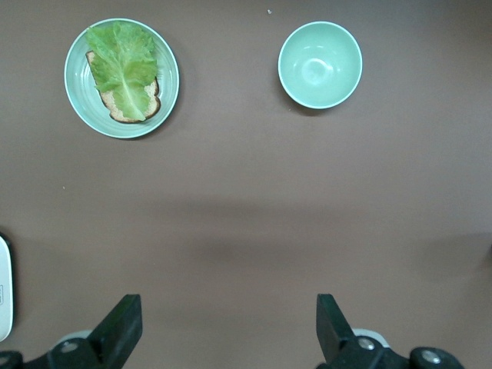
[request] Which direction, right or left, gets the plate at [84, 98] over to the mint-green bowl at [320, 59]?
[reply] right
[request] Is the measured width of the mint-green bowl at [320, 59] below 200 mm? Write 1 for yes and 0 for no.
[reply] 1
